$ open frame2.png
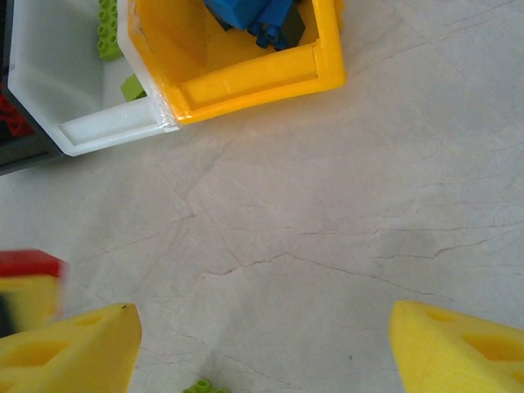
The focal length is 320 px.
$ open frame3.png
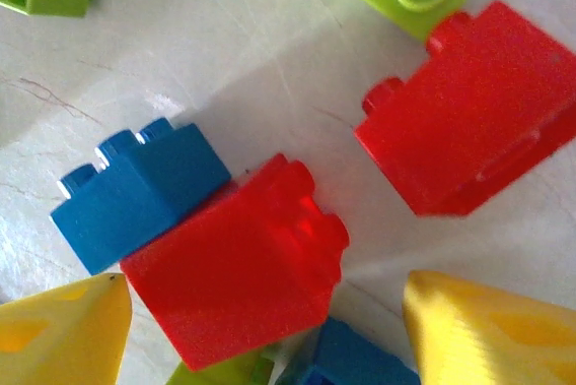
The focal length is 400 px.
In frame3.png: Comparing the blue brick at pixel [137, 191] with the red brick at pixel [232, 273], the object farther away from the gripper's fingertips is the blue brick.
